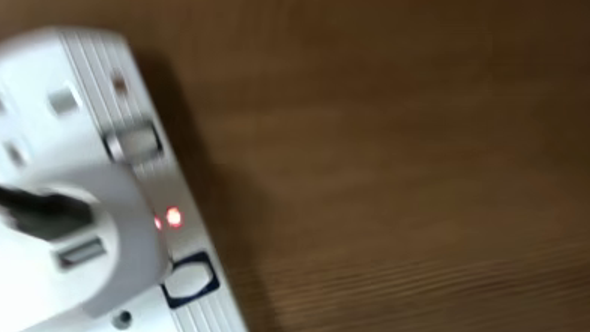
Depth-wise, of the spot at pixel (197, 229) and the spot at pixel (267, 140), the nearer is the spot at pixel (197, 229).
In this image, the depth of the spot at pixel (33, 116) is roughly 16.9 centimetres.
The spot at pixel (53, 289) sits 13.1 centimetres from the camera.
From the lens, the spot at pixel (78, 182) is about 13.7 centimetres away.
